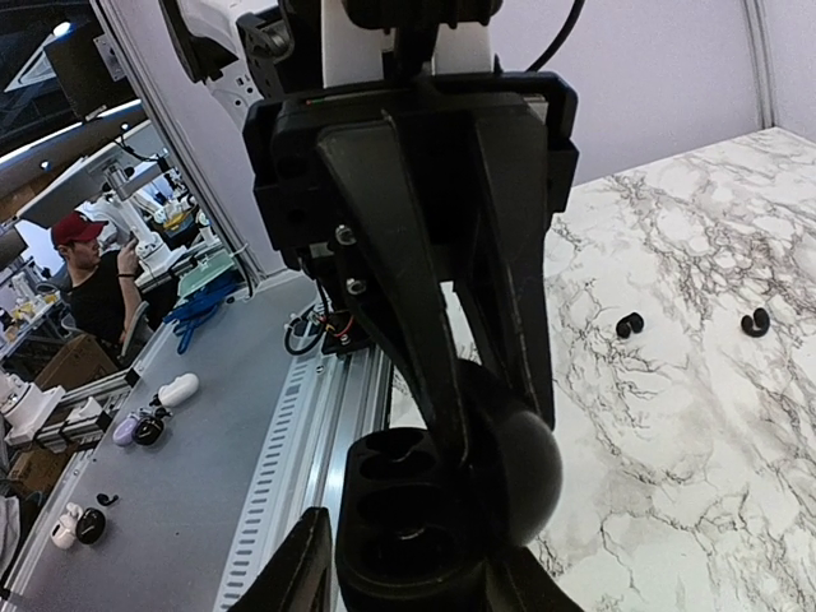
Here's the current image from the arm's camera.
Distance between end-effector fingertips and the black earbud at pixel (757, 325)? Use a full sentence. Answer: The gap from the gripper tips to the black earbud at pixel (757, 325) is around 35.0 cm.
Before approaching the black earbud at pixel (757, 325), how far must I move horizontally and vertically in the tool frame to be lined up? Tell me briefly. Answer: Move the gripper 29.7 cm right and 5.1 cm down.
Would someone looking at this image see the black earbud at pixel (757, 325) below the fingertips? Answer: No.
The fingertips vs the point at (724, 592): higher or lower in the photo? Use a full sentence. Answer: In the photo, the fingertips appear higher than the point at (724, 592).
